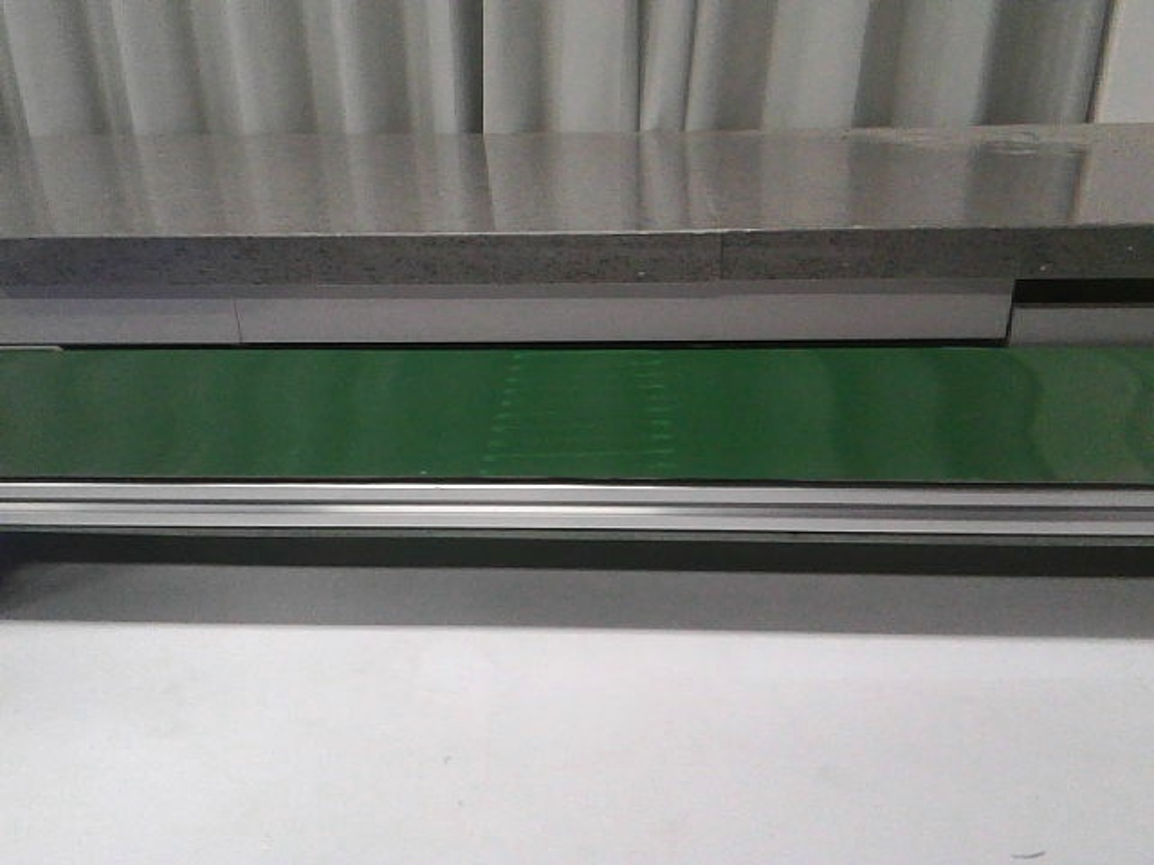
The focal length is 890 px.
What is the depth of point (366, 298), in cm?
68.7
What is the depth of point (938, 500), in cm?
35.6
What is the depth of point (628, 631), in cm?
37.5
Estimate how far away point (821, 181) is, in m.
1.249
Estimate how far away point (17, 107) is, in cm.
134.3
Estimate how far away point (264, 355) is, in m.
0.486
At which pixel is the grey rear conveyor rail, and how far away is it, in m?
(1088, 312), 0.669 m
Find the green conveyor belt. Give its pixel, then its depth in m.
(770, 413), 0.405 m
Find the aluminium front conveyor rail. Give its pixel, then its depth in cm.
(26, 505), 37.4 cm
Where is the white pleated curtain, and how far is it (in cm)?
(69, 67), 126.0 cm
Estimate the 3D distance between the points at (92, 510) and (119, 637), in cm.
5.5
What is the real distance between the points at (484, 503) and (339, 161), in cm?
106.5
